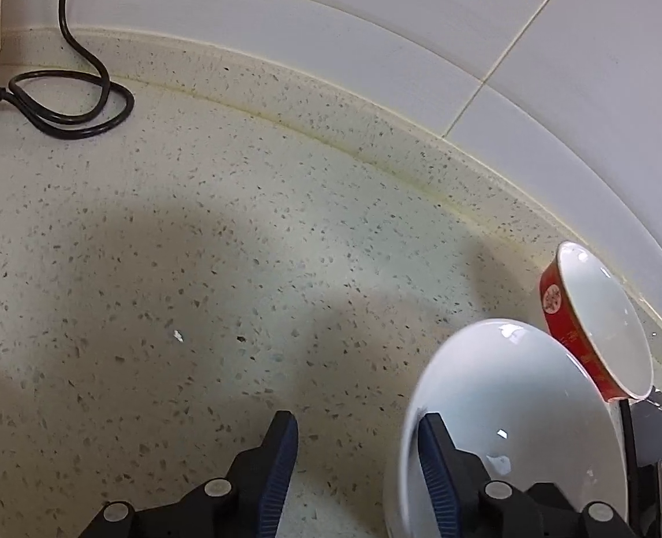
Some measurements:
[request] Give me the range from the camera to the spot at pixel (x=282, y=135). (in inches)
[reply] 9.2 inches
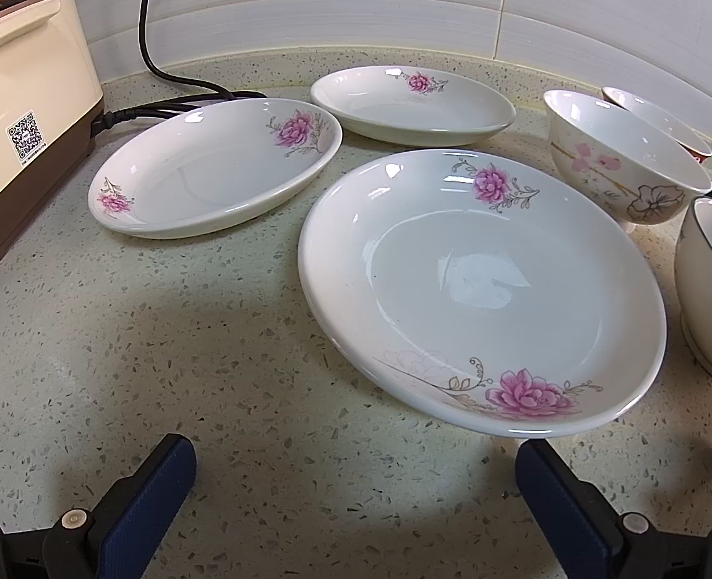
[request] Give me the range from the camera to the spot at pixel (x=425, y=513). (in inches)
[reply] 3.8 inches
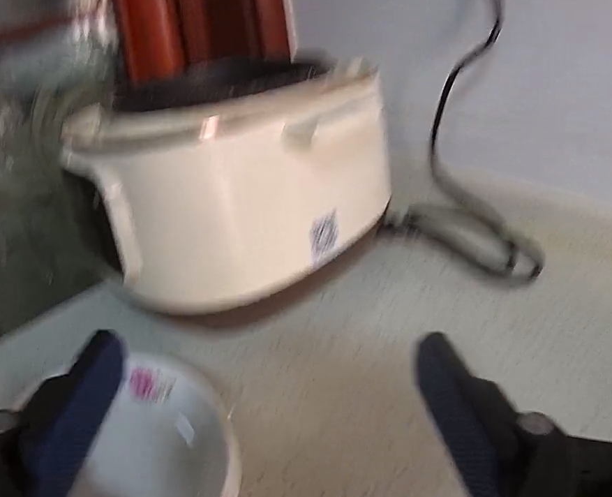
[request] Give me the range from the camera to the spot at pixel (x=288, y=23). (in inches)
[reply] 18.5 inches
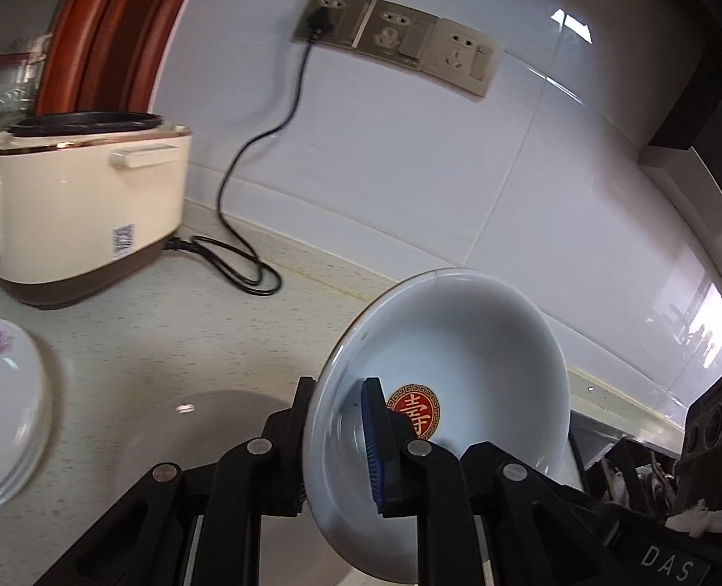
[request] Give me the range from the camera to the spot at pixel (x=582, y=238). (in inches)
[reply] 13.9 inches
